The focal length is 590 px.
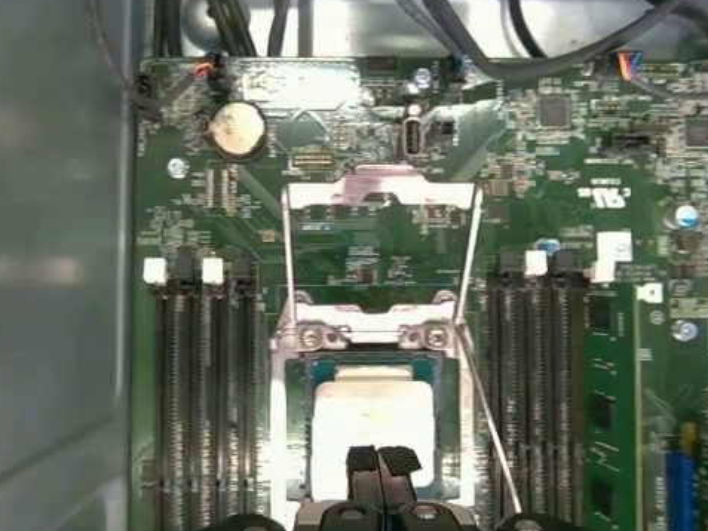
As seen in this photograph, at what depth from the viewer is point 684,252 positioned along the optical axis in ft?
0.76

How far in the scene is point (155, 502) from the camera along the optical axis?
21.7cm

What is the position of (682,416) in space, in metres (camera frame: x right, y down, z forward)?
(0.126, 0.058, 0.228)

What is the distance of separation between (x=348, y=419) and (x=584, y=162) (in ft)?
0.44

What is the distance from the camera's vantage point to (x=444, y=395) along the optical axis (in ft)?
0.73

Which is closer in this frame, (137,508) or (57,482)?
(57,482)

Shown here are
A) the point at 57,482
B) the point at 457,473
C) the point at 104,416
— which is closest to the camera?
the point at 57,482

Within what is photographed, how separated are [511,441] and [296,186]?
12.6cm

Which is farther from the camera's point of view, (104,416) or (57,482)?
(104,416)

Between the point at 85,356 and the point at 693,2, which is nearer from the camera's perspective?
the point at 85,356

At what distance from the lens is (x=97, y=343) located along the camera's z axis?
195 mm

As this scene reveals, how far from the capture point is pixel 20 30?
0.468 feet

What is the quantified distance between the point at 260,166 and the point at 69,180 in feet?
0.24

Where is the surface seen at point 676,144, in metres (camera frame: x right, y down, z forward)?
(0.127, -0.048, 0.232)

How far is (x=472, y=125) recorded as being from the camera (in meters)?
0.23

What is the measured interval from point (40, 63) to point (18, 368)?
8.1 cm

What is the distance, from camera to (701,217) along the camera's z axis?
0.759 ft

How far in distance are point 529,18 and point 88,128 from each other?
0.591 ft

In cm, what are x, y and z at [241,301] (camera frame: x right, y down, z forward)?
(-4.2, 1.4, 22.0)

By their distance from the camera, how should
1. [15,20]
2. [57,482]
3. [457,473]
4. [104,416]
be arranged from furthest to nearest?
[457,473], [104,416], [57,482], [15,20]

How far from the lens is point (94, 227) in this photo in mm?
192

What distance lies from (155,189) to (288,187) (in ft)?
0.17

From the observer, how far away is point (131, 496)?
8.56 inches
